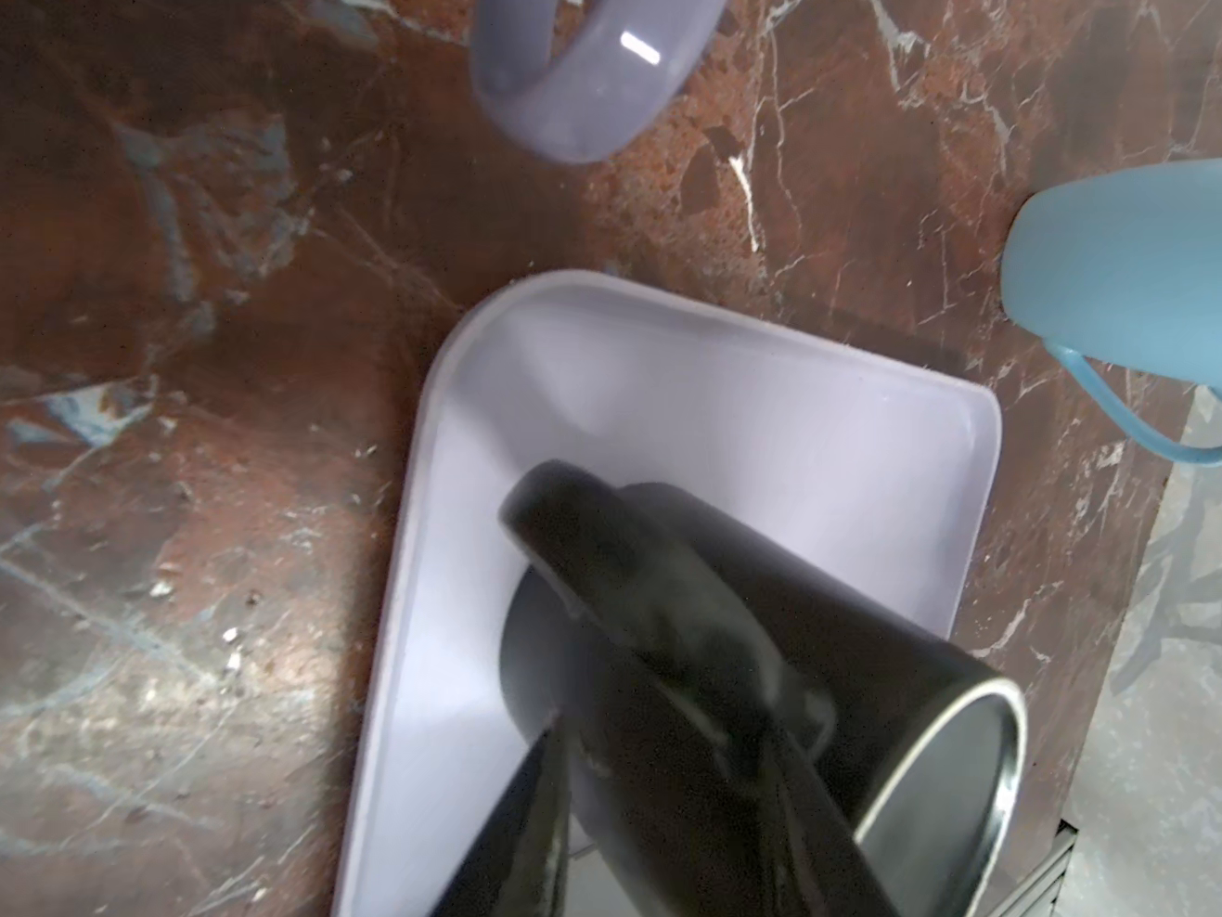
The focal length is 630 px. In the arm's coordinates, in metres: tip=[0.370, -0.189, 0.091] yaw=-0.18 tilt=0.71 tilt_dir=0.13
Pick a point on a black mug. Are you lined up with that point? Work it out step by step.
Black mug: pixel (677, 634)
Where the gripper would land if lowered straight down: (472, 566)
Offset right in the picture ≈ 0.006 m
Offset up in the picture ≈ 0.015 m (as if seen from straight overhead; perspective puts the point's pixel below the landing spot)
Picture right, in the arm's axes = (cos(yaw), sin(yaw)) = (cos(-0.18), sin(-0.18)) = (0.984, -0.179)
Picture up, in the arm's axes = (-sin(yaw), cos(yaw)) = (0.179, 0.984)
Move = offset right * picture right + offset up * picture up = 0.006 * (0.984, -0.179) + 0.015 * (0.179, 0.984) = (0.009, 0.014) m
Target = tip + move = (0.370, -0.189) + (0.009, 0.014) = (0.379, -0.175) m
Length of the move = sqrt(0.009^2 + 0.014^2) = 0.017 m
Lined up (within 0.02 m)? 0.017 < 0.02, so yes
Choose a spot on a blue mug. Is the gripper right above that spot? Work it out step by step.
Blue mug: pixel (1178, 270)
Where the gripper would land if lowered straight down: (472, 566)
Offset right in the picture ≈ 0.243 m
Offset up in the picture ≈ 0.057 m
Picture right, in the arm's axes = (cos(yaw), sin(yaw)) = (cos(-0.18), sin(-0.18)) = (0.984, -0.179)
Picture up, in the arm's axes = (-sin(yaw), cos(yaw)) = (0.179, 0.984)
Move = offset right * picture right + offset up * picture up = 0.243 * (0.984, -0.179) + 0.057 * (0.179, 0.984) = (0.249, 0.013) m
Target = tip + move = (0.370, -0.189) + (0.249, 0.013) = (0.619, -0.176) m
Length of the move = sqrt(0.249^2 + 0.013^2) = 0.249 m
Lined up (within 0.02 m)? 0.249 >= 0.02, so no
